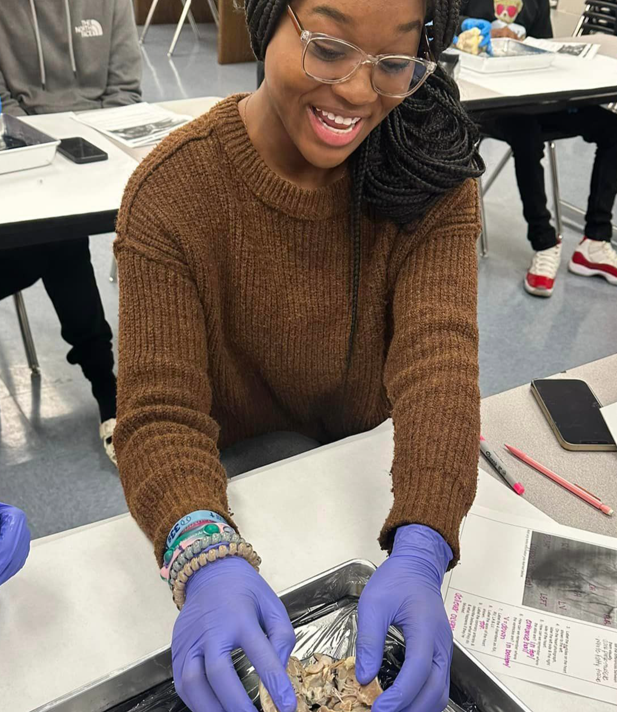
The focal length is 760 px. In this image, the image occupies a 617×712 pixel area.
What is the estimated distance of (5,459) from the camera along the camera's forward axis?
1.96m

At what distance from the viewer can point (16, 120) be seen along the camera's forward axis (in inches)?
75.8

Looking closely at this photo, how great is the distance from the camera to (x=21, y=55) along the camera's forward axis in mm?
2185

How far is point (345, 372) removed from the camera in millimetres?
1130

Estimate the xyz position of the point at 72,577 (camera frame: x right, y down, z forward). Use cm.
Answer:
(-25, 23, 79)

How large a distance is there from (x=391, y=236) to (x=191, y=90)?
398cm

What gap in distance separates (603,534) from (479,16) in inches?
103

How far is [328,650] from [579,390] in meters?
0.62

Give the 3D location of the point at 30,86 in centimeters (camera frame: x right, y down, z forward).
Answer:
(-81, -78, 222)

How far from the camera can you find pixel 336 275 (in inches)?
40.8

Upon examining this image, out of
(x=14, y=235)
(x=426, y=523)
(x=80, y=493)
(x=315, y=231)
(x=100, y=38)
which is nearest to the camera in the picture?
(x=426, y=523)

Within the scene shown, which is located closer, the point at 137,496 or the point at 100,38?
the point at 137,496

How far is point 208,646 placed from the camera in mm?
631

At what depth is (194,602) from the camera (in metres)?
0.69

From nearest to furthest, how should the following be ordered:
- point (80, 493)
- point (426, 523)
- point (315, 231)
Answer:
point (426, 523), point (315, 231), point (80, 493)

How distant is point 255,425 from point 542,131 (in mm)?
2195

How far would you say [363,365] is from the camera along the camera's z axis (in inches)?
44.4

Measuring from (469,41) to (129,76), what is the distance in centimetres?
120

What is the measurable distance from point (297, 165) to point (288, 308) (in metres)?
0.19

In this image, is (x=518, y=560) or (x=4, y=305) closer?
(x=518, y=560)

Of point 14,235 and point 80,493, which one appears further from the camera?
point 80,493

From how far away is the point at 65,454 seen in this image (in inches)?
78.4

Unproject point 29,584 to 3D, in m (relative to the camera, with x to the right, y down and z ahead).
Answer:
(-0.29, 0.23, 0.77)
